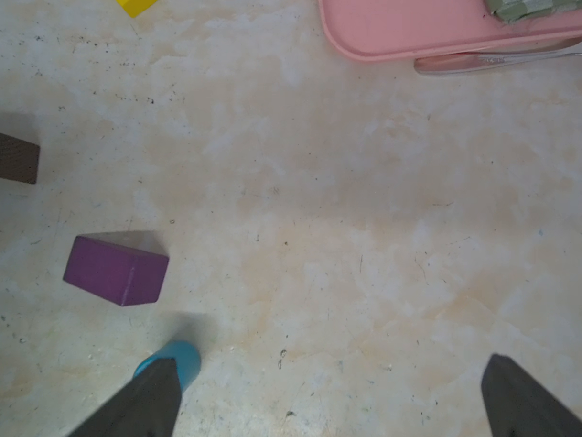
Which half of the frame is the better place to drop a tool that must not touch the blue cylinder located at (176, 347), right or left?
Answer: Right.
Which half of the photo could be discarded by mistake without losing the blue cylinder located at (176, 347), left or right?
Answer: Right.
